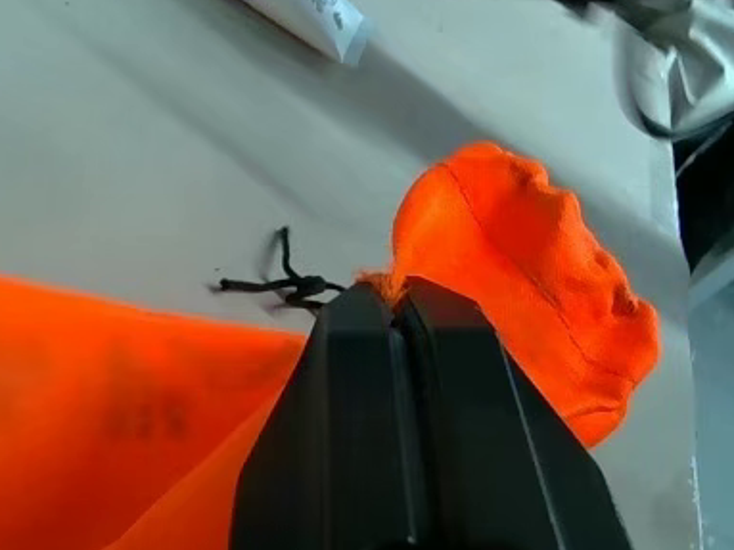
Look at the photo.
Estimate how far from the lens the spot at pixel [493, 412] is. Answer in inches. Roughly is fine. Digits only. -> 3
Estimate how far from the lens the spot at pixel [418, 138] is. Answer in inches. Roughly is fine. Digits only. -> 13
Estimate how far from the lens the spot at pixel [539, 435] is. Answer in inches. Roughly is fine. Digits only. -> 3
Estimate how far from the lens the spot at pixel [117, 8] is. Answer in inches. Roughly is fine. Digits only. -> 10
Estimate how far from the lens the spot at pixel [527, 290] is. Answer in inches. Roughly is fine. Digits only. -> 5
Estimate how far from the lens the spot at pixel [658, 2] is. Answer in inches. Roughly is fine. Digits only. -> 11
